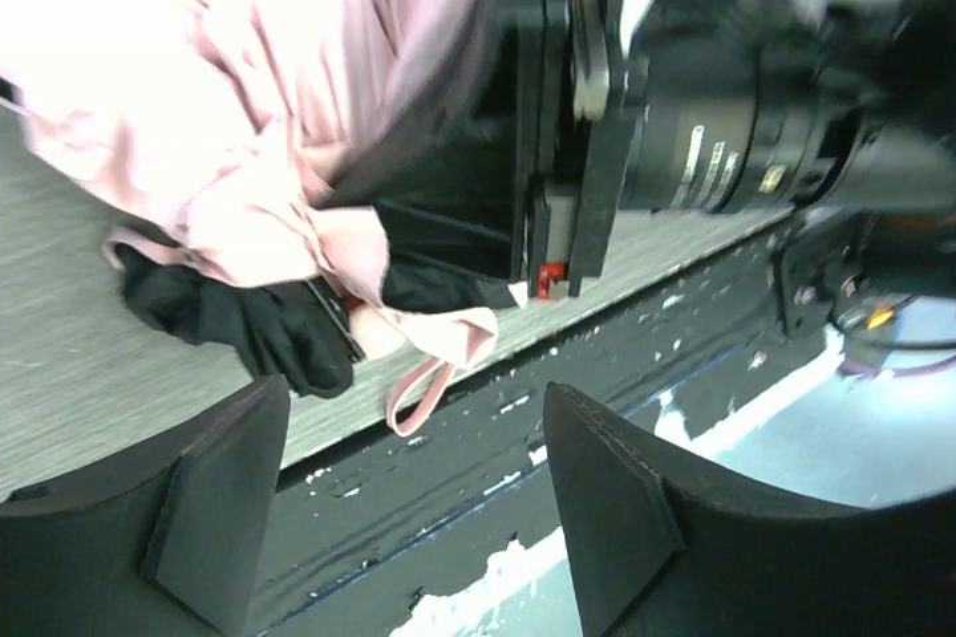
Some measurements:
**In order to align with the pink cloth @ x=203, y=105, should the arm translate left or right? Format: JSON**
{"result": "left"}

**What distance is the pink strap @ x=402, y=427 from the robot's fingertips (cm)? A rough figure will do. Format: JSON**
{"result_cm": 13}

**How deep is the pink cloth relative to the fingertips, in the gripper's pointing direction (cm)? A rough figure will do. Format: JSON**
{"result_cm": 9}

